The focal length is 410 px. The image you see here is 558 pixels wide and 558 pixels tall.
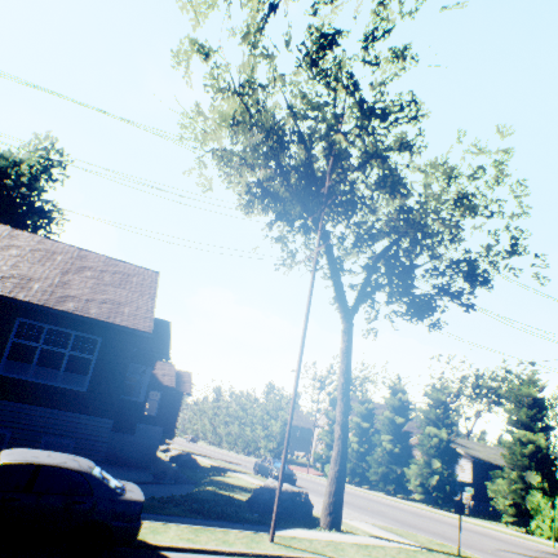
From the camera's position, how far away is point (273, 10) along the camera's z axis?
17172 mm

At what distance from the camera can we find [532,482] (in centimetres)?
2553

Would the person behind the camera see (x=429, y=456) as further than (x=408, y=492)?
No

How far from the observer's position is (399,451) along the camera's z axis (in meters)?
38.1

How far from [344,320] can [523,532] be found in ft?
66.8

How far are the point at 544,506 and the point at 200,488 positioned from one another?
2102cm

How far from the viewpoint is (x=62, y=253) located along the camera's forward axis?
770 inches

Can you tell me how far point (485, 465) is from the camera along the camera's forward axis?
35737 mm

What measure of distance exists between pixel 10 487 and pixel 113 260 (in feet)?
51.0

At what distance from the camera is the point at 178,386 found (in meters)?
35.6

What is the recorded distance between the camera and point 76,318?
14921 mm

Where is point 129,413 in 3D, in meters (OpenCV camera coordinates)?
(-6.63, 6.06, 17.71)

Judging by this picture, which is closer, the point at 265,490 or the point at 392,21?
the point at 392,21

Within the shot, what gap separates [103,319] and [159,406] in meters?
21.0

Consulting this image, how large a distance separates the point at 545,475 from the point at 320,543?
76.1ft

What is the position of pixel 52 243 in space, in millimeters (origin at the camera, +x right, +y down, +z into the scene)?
(-10983, -1591, 20195)

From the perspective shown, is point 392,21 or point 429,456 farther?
point 429,456

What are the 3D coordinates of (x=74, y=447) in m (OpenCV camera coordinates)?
(-7.23, 6.00, 13.94)

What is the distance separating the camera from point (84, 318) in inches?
591

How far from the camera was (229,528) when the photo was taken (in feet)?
37.1

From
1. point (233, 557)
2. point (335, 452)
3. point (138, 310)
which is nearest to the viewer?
point (233, 557)

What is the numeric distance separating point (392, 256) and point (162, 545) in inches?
566

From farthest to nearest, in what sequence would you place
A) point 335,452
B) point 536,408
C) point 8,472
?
point 536,408, point 335,452, point 8,472
